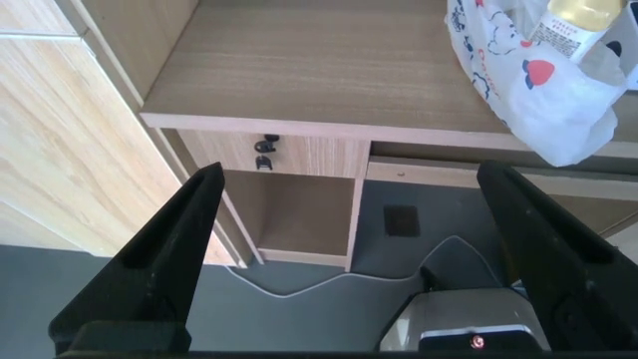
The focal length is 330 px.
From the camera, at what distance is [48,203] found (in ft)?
2.26

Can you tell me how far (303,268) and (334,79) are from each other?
0.67m

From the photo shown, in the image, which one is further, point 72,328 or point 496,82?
point 496,82

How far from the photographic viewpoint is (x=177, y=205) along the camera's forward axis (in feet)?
0.34

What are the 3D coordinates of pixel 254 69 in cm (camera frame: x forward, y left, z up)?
(46.4, 8.9, 17.0)

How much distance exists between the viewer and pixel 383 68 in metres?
0.46

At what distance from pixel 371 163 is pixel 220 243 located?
459mm

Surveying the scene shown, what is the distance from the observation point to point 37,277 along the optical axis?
100.4 centimetres

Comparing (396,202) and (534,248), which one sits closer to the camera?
(534,248)

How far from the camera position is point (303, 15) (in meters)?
0.54

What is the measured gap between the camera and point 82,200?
26.08 inches

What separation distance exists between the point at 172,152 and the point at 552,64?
19.55 inches

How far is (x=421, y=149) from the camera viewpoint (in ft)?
1.60

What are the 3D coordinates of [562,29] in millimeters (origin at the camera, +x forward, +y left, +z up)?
(323, -245, 160)

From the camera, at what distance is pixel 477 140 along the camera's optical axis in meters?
0.41

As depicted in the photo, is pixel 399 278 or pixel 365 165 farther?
pixel 399 278

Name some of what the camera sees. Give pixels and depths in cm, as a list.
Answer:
- bag (528, 80): 32.2 cm
- key (264, 149): 44.8 cm

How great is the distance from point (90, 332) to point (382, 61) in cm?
47.7
